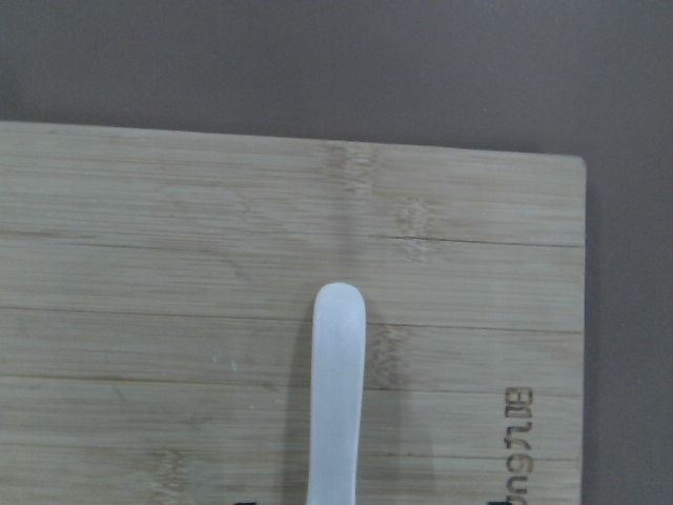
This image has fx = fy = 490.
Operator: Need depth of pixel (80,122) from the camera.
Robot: 7.1 in.
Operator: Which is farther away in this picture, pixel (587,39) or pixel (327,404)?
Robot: Pixel (587,39).
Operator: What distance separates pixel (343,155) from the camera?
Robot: 6.9 in.
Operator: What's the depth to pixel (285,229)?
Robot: 6.8 in.
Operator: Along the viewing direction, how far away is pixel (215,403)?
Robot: 6.6 in.
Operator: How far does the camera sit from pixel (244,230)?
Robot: 6.7 in.
